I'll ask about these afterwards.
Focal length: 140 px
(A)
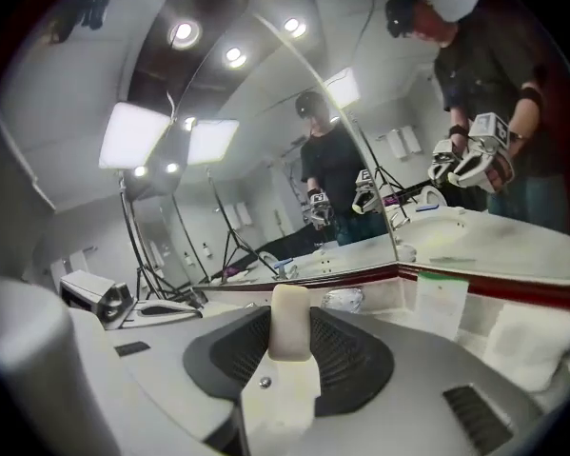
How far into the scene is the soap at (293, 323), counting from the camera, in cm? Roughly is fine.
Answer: Approximately 10 cm.
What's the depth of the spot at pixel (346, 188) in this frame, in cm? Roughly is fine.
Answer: Approximately 83 cm.
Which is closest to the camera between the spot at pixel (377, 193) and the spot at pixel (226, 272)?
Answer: It looks like the spot at pixel (377, 193) is nearer.
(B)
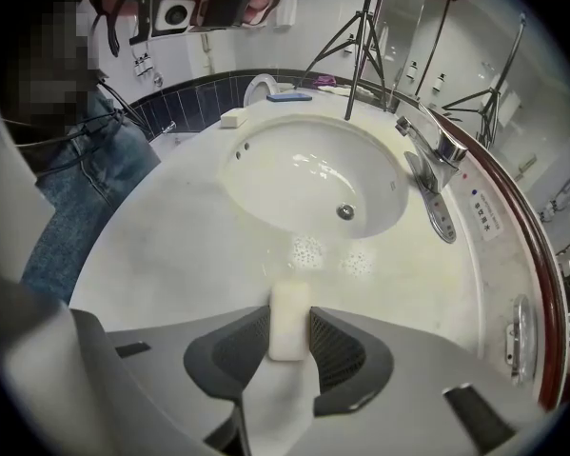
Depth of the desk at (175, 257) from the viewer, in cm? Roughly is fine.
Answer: Depth: 13 cm.
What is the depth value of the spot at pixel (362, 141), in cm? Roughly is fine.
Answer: It's 33 cm away.
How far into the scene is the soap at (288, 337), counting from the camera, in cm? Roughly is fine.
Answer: I'd say 10 cm.
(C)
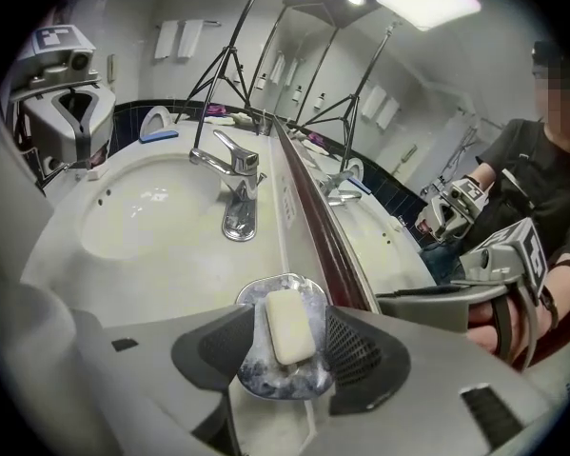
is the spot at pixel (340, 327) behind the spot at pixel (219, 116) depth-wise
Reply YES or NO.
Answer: NO
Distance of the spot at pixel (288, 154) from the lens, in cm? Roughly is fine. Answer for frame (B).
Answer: It's roughly 38 cm from the lens.
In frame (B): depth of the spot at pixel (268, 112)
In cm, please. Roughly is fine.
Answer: Its depth is about 35 cm.
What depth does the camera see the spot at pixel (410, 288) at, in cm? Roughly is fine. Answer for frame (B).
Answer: 12 cm.
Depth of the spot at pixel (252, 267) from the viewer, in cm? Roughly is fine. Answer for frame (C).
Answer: The camera is 23 cm from the spot at pixel (252, 267).
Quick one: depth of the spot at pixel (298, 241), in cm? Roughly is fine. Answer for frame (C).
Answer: That's 21 cm.
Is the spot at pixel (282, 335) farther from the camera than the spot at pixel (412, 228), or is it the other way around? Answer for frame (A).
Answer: The spot at pixel (412, 228) is the farther one.
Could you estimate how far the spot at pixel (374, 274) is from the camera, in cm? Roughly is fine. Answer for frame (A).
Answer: Close to 29 cm.
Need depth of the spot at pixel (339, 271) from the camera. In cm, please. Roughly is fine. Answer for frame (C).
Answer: 12 cm or so.
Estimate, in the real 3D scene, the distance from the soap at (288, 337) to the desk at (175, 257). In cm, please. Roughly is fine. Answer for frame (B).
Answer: Somewhere around 13 cm.
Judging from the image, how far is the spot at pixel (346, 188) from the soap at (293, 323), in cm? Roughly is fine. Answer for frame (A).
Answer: Somewhere around 89 cm.
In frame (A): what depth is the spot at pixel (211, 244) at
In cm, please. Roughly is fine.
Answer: Approximately 165 cm.
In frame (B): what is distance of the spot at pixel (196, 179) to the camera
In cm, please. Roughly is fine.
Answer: About 18 cm.
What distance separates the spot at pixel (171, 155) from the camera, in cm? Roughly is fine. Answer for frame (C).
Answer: Looks like 39 cm.
